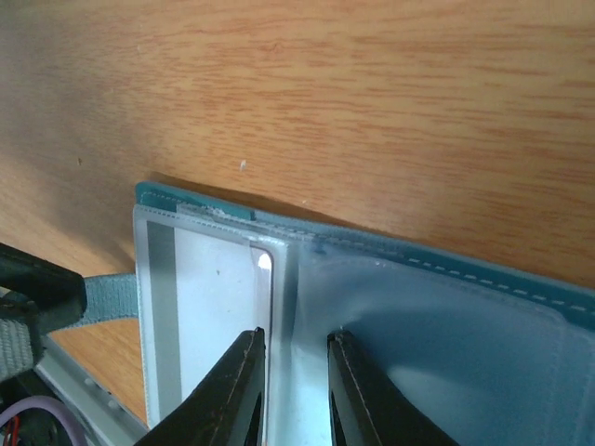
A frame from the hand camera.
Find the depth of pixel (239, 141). 107 mm
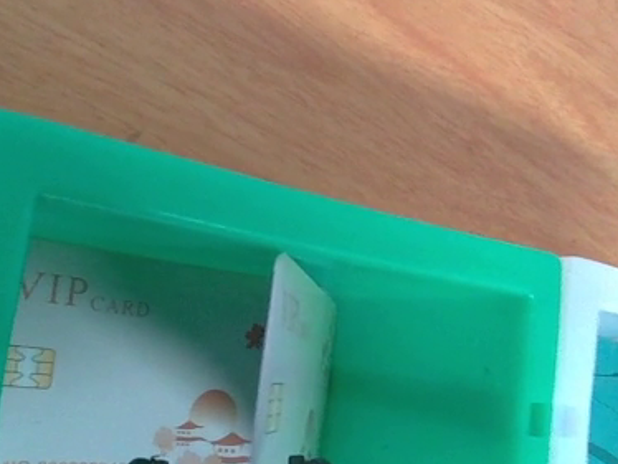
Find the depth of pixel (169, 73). 182 mm
